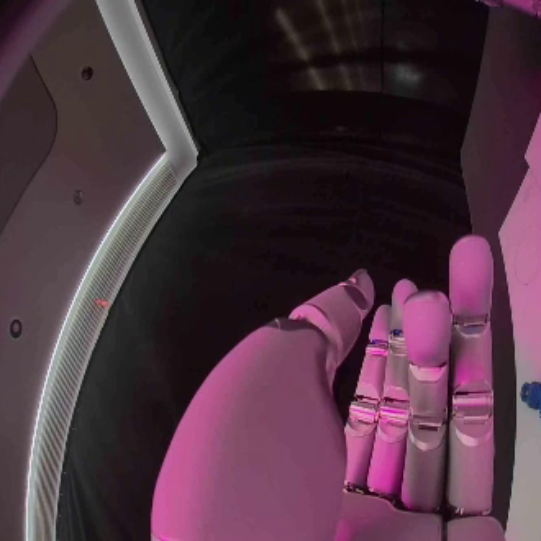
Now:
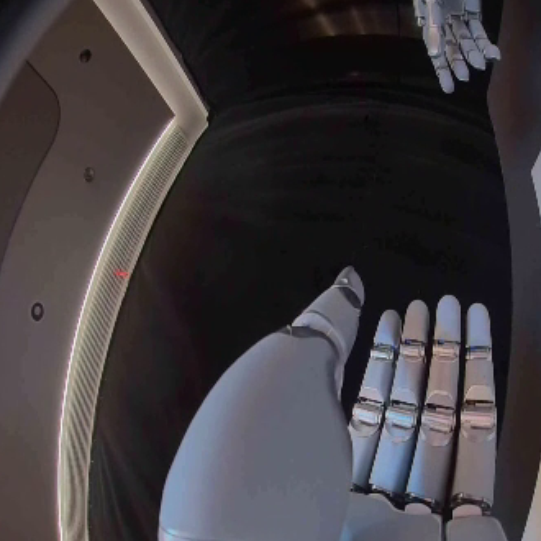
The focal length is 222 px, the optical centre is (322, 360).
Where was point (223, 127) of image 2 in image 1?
[212, 169]
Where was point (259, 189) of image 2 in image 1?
[242, 235]
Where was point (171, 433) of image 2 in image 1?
[144, 473]
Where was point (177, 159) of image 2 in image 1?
[165, 194]
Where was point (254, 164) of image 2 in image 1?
[239, 210]
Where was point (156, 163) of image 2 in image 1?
[144, 194]
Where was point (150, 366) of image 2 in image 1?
[124, 401]
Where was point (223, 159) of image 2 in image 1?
[209, 201]
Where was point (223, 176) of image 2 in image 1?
[208, 217]
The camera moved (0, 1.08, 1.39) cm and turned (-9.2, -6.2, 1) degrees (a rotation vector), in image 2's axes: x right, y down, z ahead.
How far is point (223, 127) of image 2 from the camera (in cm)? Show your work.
Same point in image 1: (212, 169)
Lens distortion: too large to triangulate
Estimated depth ≈ 104.7 cm
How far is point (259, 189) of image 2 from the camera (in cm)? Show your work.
Same point in image 1: (242, 235)
Lens distortion: too large to triangulate
Estimated depth ≈ 78.7 cm
